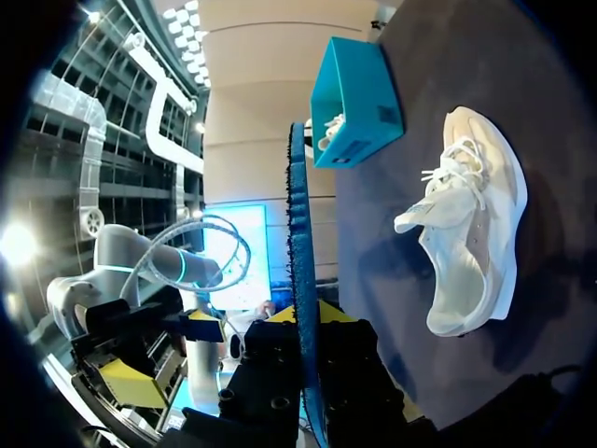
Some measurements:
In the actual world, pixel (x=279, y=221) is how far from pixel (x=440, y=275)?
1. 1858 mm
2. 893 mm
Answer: 1
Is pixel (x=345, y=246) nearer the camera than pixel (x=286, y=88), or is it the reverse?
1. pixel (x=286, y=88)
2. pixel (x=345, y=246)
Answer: 2
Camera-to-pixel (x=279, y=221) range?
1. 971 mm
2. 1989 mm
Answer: 2
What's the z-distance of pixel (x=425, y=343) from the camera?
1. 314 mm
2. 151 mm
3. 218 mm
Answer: 1
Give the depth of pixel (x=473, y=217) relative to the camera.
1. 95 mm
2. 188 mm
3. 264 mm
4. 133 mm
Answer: 4
